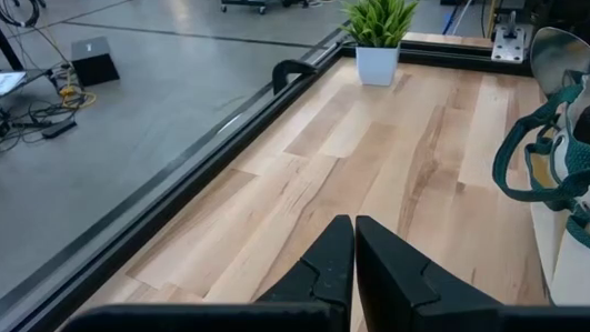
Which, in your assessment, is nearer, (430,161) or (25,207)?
(430,161)

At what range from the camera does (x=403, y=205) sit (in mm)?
379

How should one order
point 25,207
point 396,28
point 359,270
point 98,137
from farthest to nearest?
1. point 98,137
2. point 25,207
3. point 396,28
4. point 359,270

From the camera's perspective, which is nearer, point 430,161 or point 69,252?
point 430,161

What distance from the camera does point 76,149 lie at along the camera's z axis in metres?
2.28

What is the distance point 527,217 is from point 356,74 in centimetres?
39.6

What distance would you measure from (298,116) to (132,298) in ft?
1.10

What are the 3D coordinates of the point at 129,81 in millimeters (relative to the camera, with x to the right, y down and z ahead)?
(-1334, -683, 3004)

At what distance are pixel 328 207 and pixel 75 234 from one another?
1676 mm

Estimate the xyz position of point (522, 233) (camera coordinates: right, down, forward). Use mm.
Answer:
(220, 66, 330)

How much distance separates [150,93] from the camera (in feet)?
9.10

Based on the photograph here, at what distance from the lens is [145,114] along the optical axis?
252.5 cm

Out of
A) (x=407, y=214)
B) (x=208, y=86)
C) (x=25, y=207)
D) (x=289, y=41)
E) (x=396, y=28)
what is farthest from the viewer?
(x=289, y=41)

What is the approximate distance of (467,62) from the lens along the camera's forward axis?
627 millimetres

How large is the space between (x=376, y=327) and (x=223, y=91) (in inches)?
106.22

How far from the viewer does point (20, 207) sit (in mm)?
1903

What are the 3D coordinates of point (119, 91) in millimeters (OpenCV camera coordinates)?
(-1349, -574, 2869)

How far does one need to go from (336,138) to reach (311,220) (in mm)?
157

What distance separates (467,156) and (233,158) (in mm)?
299

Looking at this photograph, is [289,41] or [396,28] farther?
[289,41]

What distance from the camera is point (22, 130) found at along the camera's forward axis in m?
2.56

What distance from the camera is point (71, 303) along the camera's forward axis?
1.060 ft

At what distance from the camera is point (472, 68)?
624mm
